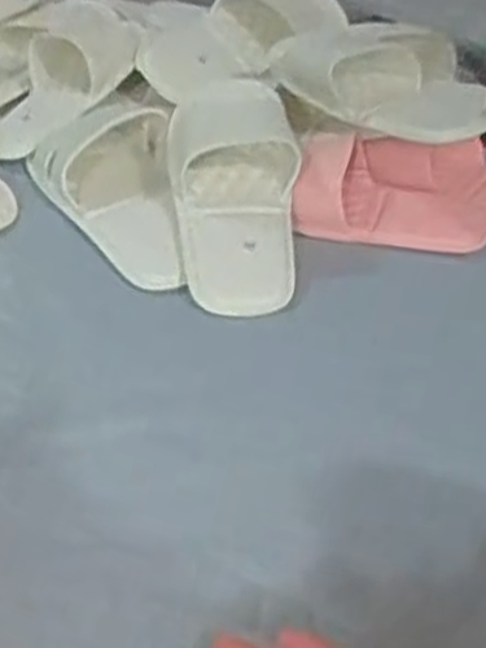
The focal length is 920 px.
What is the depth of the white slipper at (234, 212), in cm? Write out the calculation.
Edge pixels: (235, 78), (234, 316)
True span across the line of sight: about 19.7 cm
Span in pixels = sqrt((235 - 234)^2 + (316 - 78)^2) = 238 px
Depth = focal length * true span / span in pixels = 920 * 19.7 / 238 = 76.2 cm
